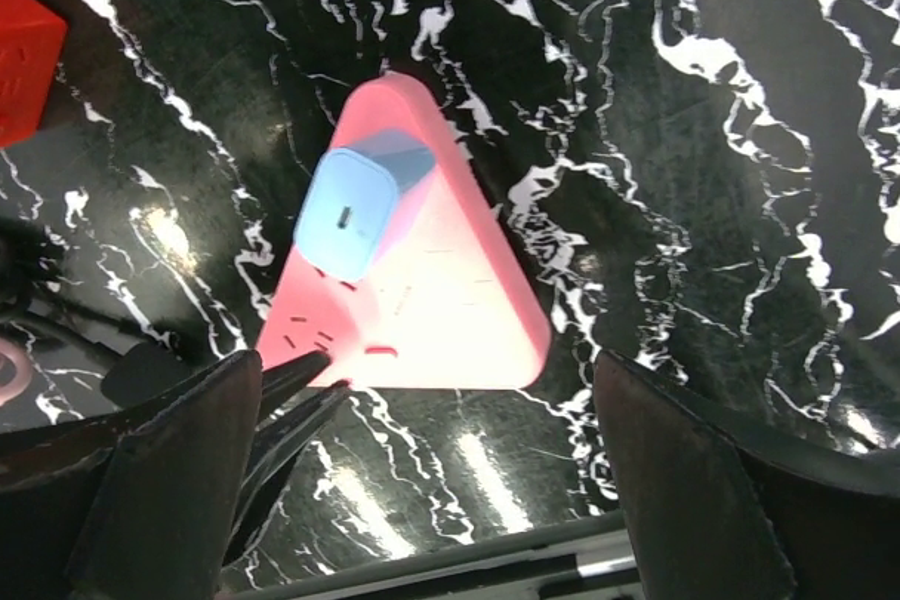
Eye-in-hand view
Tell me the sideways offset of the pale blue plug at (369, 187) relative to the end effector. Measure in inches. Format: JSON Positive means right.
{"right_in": -0.7}
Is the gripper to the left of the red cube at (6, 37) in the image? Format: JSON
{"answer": false}
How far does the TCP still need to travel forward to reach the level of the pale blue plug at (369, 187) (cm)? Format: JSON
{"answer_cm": 5.7}
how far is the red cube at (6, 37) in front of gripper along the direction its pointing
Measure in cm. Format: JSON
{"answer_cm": 12.3}
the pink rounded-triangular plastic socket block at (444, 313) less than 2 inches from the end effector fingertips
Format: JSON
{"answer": false}
